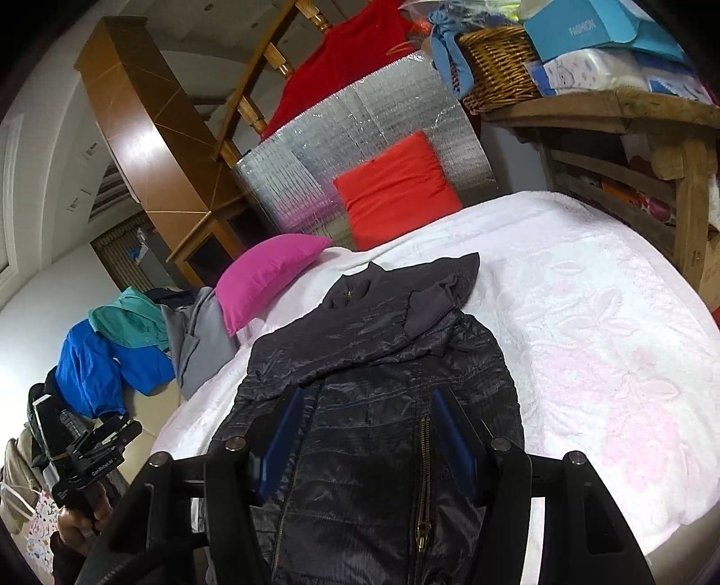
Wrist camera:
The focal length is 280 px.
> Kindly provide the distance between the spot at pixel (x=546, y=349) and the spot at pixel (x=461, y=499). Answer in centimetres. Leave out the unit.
19.5
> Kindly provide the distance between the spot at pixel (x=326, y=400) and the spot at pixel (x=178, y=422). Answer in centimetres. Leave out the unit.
63.2
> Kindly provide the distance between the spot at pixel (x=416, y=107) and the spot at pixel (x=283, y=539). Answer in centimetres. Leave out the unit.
121.5
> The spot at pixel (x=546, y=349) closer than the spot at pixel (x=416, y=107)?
Yes.
